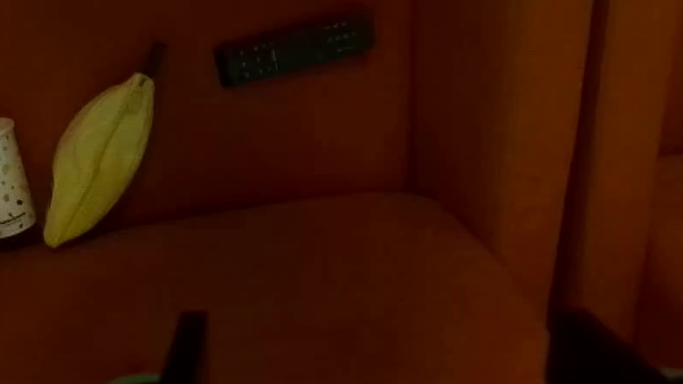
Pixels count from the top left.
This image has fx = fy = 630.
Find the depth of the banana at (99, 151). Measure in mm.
687 mm

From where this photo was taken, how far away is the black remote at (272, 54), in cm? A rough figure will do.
72 cm

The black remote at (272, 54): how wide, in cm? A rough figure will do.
5 cm

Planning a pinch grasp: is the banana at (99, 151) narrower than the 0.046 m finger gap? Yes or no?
No

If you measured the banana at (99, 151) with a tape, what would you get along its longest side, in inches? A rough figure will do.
8 in

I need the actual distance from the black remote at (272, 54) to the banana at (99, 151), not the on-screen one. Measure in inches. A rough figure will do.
9 in

